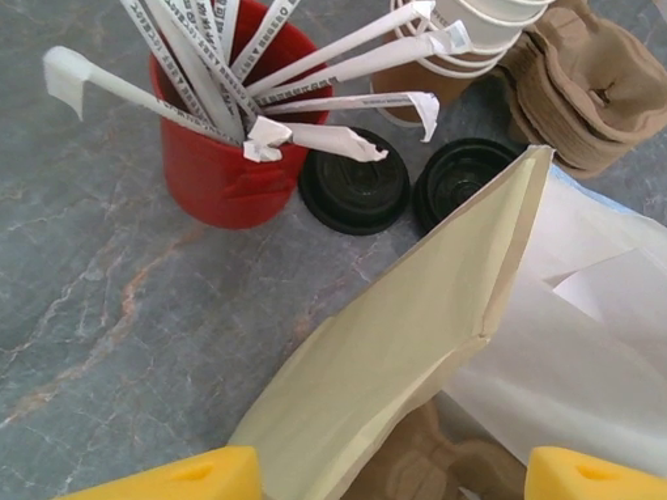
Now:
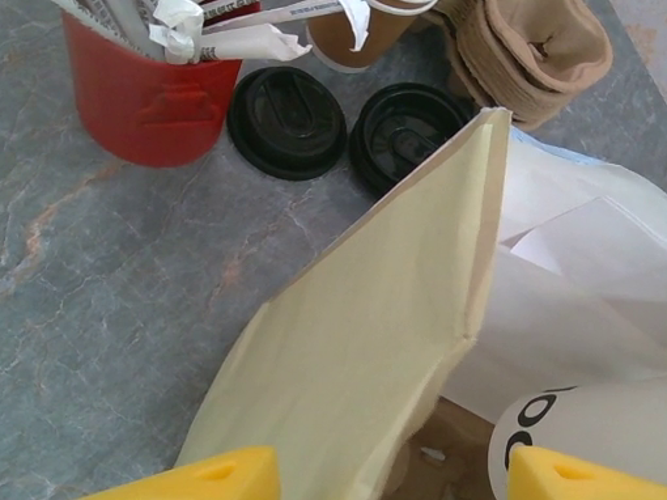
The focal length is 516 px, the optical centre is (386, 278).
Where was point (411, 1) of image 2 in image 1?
[473, 66]
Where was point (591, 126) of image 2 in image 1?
[656, 163]
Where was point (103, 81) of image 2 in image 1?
[192, 164]
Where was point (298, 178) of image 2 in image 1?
[364, 233]
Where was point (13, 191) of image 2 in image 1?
[111, 258]
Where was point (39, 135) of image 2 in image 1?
[133, 205]
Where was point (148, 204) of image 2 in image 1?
[227, 264]
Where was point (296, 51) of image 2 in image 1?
[373, 156]
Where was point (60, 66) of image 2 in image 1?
[151, 139]
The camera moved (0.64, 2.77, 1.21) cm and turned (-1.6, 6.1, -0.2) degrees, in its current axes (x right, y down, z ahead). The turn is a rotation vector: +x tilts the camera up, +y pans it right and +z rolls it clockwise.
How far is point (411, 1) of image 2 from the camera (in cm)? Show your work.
Match in image 1: (473, 66)
Lens distortion: small
Without the rotation = (473, 66) rotated by (1.6, -6.1, 0.2) degrees = (419, 52)
Shift in y = 52 - 1 = 51 px
Pixels from centre = 52 - 278 = -226 px
Depth = (focal length · move down - pixels from centre · move ahead) / shift = (516 · 2.77 - (-226) · 1.21) / 51 = (1429.32 - (-273.46)) / 51 = 1702.78 / 51 = 33.4 cm
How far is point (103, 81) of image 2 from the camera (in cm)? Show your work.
Match in image 1: (192, 164)
Lens distortion: small
Without the rotation = (192, 164) rotated by (1.6, -6.1, 0.2) degrees = (125, 142)
Shift in y = 142 - 81 = 61 px
Pixels from centre = 142 - 278 = -136 px
Depth = (focal length · move down - pixels from centre · move ahead) / shift = (516 · 2.77 - (-136) · 1.21) / 61 = (1429.32 - (-164.56)) / 61 = 1593.88 / 61 = 26.1 cm
